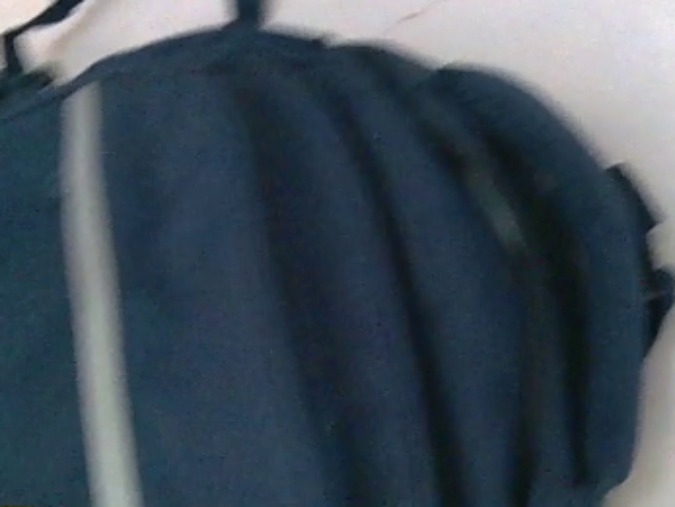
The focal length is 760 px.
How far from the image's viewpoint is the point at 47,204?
277 millimetres

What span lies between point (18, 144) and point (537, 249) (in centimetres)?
20.1

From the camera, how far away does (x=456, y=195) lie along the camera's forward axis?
23.8 centimetres

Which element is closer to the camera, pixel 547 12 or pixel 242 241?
pixel 242 241

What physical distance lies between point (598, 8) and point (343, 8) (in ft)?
0.420

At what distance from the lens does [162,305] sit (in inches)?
8.98

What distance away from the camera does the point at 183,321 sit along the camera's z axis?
22.5 cm

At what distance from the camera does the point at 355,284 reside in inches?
9.07

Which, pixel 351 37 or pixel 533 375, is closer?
pixel 533 375

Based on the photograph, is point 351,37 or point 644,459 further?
point 351,37

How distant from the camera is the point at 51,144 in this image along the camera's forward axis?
0.285 m

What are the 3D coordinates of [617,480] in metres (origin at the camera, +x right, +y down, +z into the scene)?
(0.085, 0.070, 0.231)

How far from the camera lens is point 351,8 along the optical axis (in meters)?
0.389

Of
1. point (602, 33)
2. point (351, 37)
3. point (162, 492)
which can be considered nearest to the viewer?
point (162, 492)

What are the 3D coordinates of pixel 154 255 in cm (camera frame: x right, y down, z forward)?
(-5.6, 0.1, 23.4)

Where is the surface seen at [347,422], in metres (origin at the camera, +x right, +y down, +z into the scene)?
(0.003, 0.048, 0.215)

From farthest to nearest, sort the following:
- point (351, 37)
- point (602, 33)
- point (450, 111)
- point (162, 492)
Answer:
point (351, 37) → point (602, 33) → point (450, 111) → point (162, 492)

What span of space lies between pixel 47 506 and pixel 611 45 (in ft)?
0.901

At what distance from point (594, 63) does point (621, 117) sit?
0.093 ft

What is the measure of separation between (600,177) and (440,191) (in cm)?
5.3

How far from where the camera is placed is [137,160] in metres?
0.251

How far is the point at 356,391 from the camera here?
0.219 metres

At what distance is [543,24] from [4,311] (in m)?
0.249
